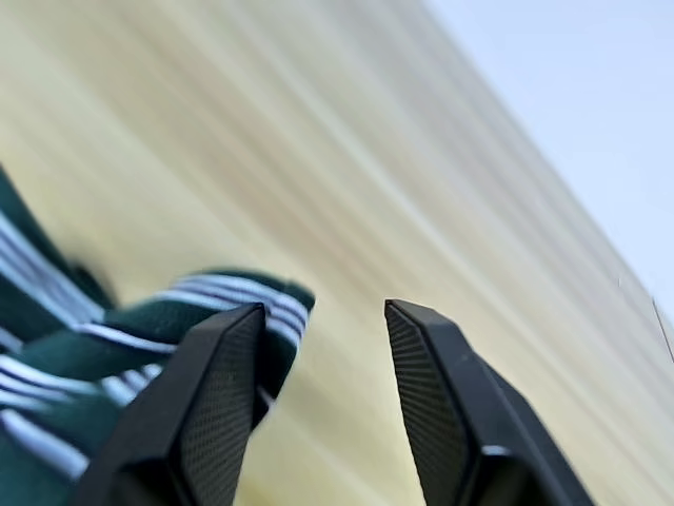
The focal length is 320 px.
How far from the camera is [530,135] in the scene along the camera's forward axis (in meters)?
0.412

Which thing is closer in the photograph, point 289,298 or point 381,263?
point 289,298

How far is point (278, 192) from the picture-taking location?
171 millimetres

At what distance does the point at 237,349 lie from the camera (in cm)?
7.6

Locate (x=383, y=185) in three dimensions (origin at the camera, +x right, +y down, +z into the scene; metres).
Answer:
(0.033, -0.061, 0.224)

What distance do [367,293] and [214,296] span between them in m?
0.086

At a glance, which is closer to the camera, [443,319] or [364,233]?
[443,319]

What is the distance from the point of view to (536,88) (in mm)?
397

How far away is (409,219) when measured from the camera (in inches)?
8.88

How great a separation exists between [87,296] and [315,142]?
0.150m

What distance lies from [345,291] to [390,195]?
3.57 inches

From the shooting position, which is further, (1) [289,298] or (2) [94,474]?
(1) [289,298]

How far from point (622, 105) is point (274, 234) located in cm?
46.0

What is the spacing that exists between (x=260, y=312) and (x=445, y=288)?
16.3 cm

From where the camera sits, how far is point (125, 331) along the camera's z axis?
96 millimetres

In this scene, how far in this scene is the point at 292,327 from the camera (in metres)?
0.122

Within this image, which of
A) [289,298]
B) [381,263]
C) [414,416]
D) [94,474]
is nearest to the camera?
[94,474]

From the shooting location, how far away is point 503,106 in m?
0.408

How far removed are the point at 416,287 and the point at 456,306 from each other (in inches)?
1.48

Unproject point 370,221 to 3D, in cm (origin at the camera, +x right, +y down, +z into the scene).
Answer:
(2.1, -3.1, 20.2)

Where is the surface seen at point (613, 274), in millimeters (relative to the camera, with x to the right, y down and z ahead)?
(365, 4, 422)

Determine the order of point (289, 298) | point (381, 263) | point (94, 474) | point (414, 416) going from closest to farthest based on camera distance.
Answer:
point (94, 474) → point (414, 416) → point (289, 298) → point (381, 263)

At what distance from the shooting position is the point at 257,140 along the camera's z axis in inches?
6.98
